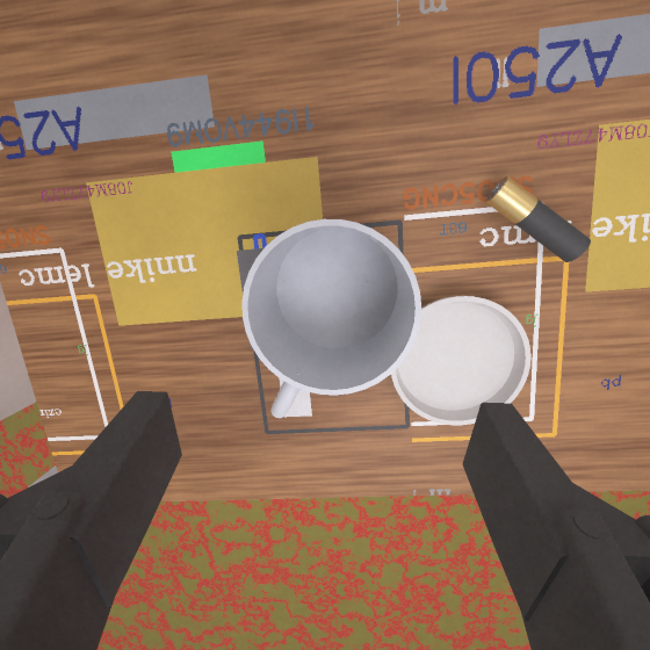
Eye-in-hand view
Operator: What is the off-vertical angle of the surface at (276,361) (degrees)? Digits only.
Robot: 1
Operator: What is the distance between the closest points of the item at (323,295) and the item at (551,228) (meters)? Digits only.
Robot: 0.065
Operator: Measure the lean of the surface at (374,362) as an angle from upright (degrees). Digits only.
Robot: 0
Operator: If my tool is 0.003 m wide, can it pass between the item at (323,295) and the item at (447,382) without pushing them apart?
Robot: Yes.
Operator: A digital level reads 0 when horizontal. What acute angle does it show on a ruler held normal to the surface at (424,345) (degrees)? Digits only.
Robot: 90
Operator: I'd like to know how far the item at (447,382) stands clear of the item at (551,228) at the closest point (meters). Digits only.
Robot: 0.045
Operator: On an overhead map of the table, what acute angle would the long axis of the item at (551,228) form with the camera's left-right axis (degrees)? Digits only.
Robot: 35
